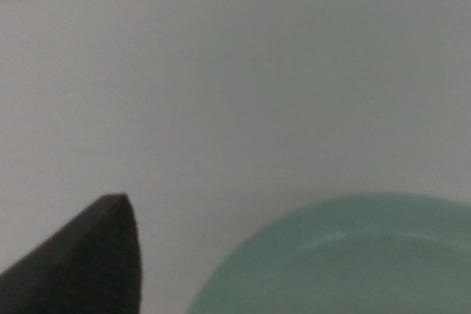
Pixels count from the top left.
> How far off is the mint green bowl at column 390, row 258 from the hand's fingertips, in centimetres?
I'd put it at 18.6 centimetres.
